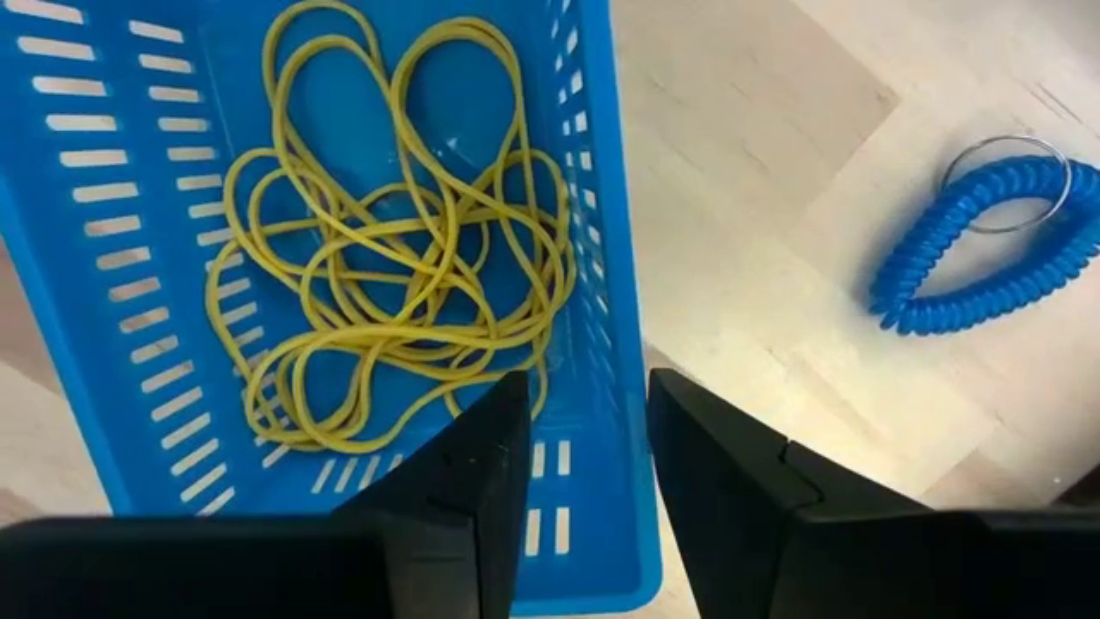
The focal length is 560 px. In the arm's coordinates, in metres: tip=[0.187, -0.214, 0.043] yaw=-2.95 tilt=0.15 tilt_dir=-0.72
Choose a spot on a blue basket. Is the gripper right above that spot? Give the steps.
Blue basket: at (116, 232)
Going straight down, the gripper lands at: (601, 400)
Error right in the picture ≈ -0.104 m
Error up in the picture ≈ 0.030 m
Picture right, in the arm's axes = (cos(yaw), sin(yaw)) = (cos(-2.95), sin(-2.95)) = (-0.982, -0.190)
Picture up, in the arm's axes = (-sin(yaw), cos(yaw)) = (0.190, -0.982)
Move = error right × picture right + error up × picture up = -0.104 × (-0.982, -0.190) + 0.030 × (0.190, -0.982) = (0.108, -0.010) m
New position = tip + move = (0.187, -0.214) + (0.108, -0.010) = (0.295, -0.224) m
Distance to move = √(0.108² + (-0.010)²) = 0.108 m
Lined up (within 0.02 m)? 0.108 ≥ 0.02, so no
